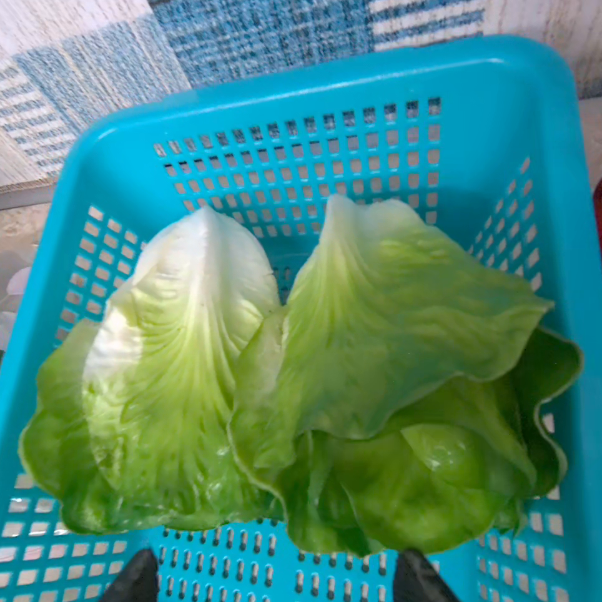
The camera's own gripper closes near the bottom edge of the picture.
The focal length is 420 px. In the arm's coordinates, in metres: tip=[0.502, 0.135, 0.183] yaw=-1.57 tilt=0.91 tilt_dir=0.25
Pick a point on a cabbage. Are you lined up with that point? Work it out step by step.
Cabbage: pixel (123, 448)
Going straight down, the gripper lands at: (346, 562)
Gap right in the picture ~ -0.097 m
Gap up in the picture ~ 0.043 m
Picture right, in the arm's axes = (cos(yaw), sin(yaw)) = (cos(-1.57), sin(-1.57)) = (0.001, -1.000)
Picture up, in the arm's axes = (-sin(yaw), cos(yaw)) = (1.000, 0.001)
Move = gap right * picture right + gap up * picture up = -0.097 * (0.001, -1.000) + 0.043 * (1.000, 0.001) = (0.043, 0.097) m
New position = tip + move = (0.502, 0.135) + (0.043, 0.097) = (0.545, 0.232) m
Length of the move = sqrt(0.043**2 + 0.097**2) = 0.106 m
Lined up (within 0.02 m)? 0.106 >= 0.02, so no
